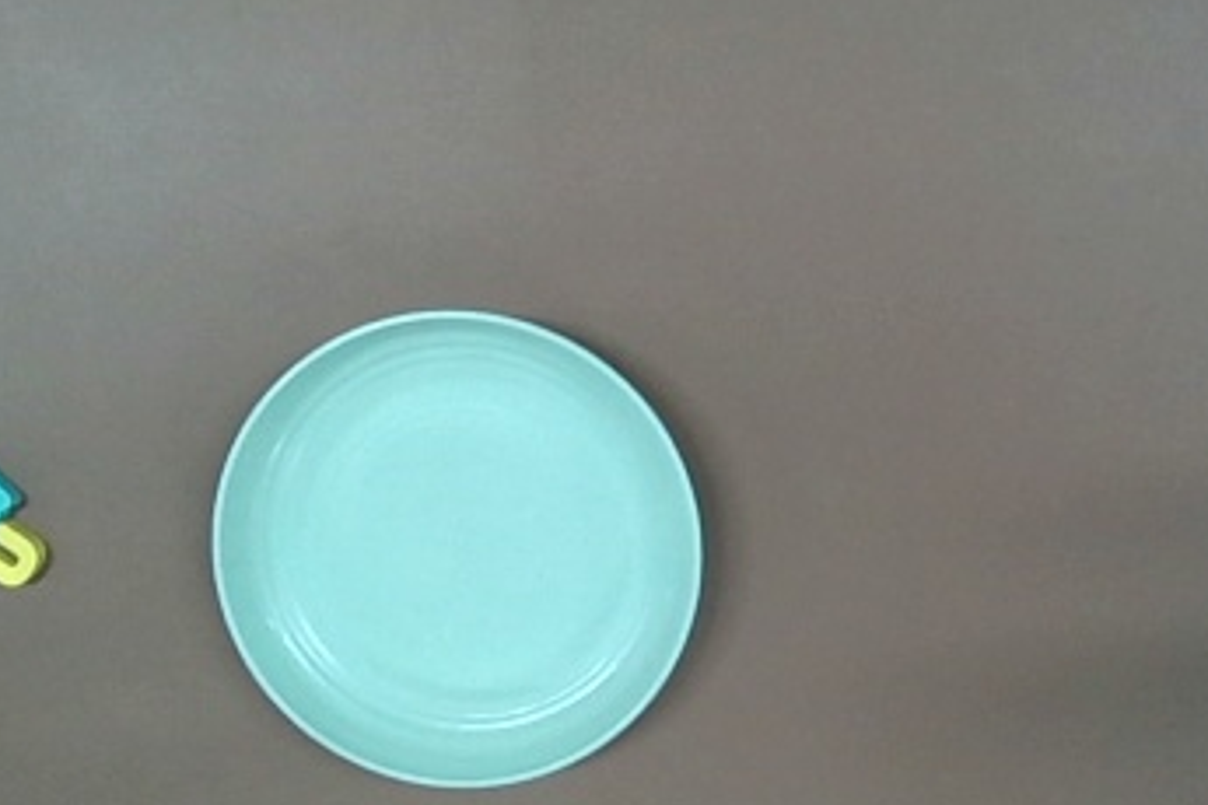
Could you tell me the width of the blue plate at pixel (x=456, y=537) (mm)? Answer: That'd be about 197 mm.
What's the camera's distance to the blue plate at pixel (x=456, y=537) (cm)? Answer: The camera is 56.9 cm from the blue plate at pixel (x=456, y=537).
